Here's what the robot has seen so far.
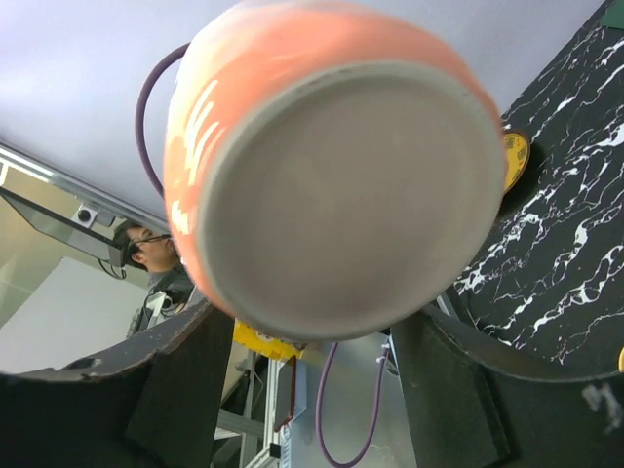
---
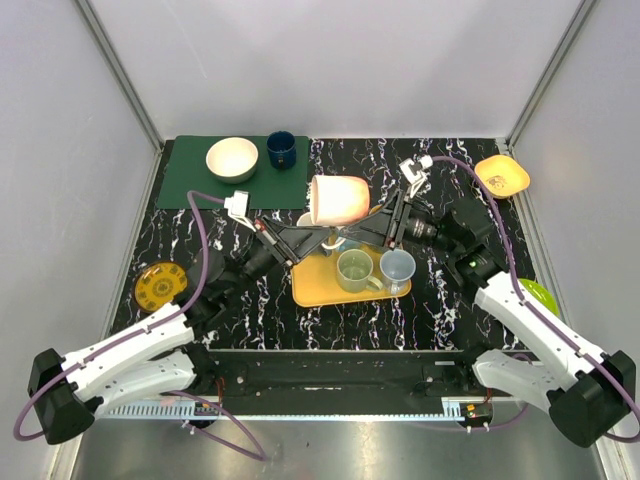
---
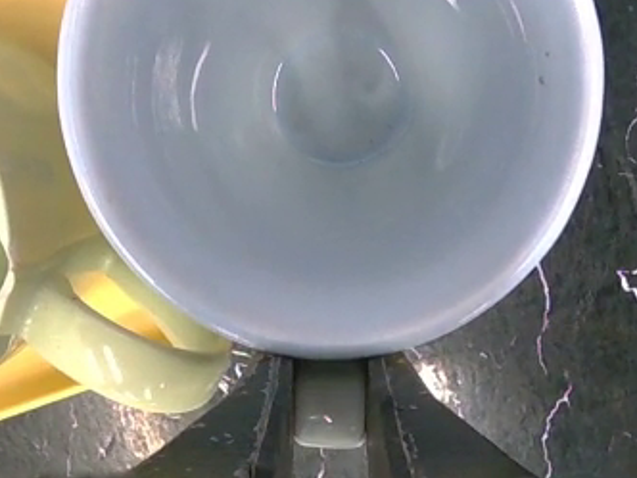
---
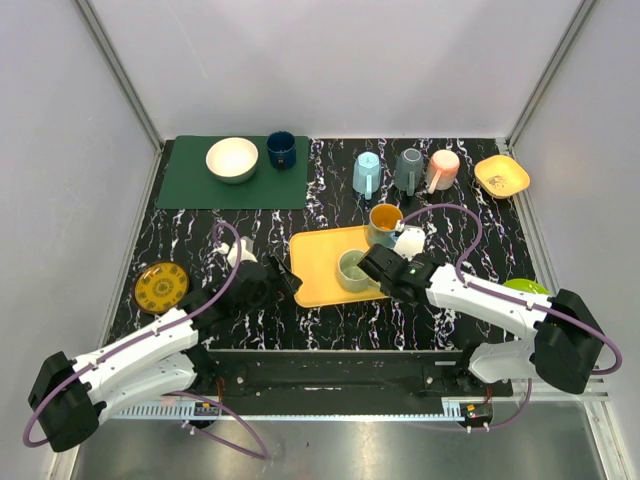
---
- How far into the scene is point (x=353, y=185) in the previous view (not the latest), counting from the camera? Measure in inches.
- 6.5 inches.
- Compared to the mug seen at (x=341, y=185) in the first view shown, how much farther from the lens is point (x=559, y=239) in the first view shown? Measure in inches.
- 15.9 inches.
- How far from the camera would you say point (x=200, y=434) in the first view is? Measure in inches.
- 4.1 inches.
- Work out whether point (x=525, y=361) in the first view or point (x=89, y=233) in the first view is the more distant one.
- Point (x=89, y=233) in the first view.
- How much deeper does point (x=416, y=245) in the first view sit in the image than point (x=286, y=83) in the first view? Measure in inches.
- 0.9 inches.
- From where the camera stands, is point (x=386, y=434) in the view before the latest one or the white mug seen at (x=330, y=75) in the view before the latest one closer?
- Point (x=386, y=434) in the view before the latest one.
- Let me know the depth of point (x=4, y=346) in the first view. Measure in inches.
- 72.6 inches.
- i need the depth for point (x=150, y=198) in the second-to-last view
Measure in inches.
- 5.1 inches.
